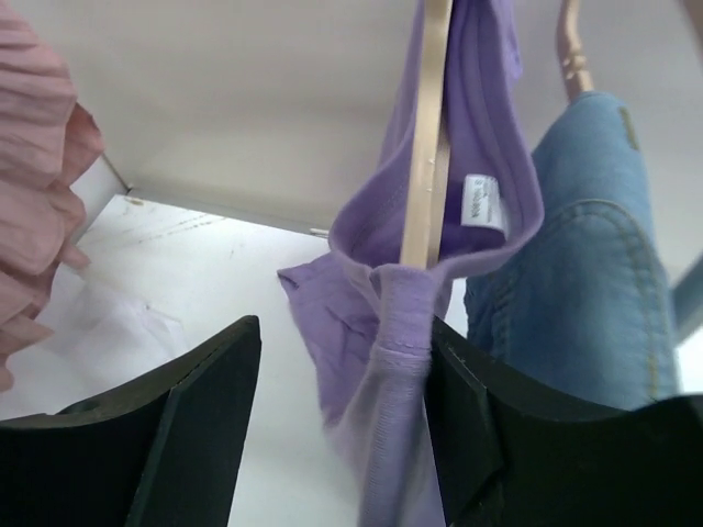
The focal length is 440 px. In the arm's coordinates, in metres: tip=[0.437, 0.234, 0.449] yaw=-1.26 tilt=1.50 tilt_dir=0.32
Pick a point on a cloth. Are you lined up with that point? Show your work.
Cloth: pixel (575, 313)
Spot straight below the gripper: (394, 500)
Offset right in the image ≈ 0.097 m
Offset up in the image ≈ 0.020 m
Image right, in the arm's axes = (cos(yaw), sin(yaw)) = (cos(-1.26), sin(-1.26)) = (0.306, -0.952)
Image up, in the arm's axes = (-sin(yaw), cos(yaw)) = (0.952, 0.306)
Move = offset right × image right + offset up × image up = 0.097 × (0.306, -0.952) + 0.020 × (0.952, 0.306) = (0.049, -0.086) m
New position = tip + move = (0.437, 0.234) + (0.049, -0.086) = (0.486, 0.148) m
Distance to move = √(0.049² + (-0.086)²) = 0.099 m
Lined up (within 0.02 m)? 0.099 ≥ 0.02, so no
